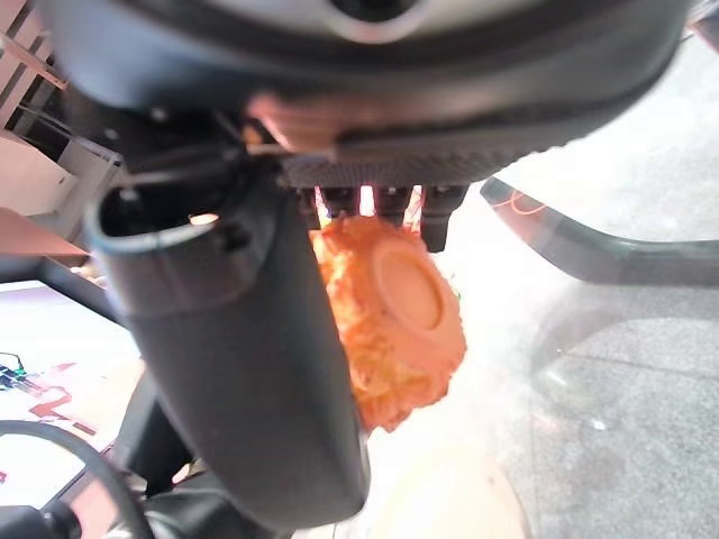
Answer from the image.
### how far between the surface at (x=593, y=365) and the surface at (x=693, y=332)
13.5 cm

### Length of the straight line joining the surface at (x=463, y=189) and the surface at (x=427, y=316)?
4.3 cm

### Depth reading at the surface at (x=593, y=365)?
54.5 cm

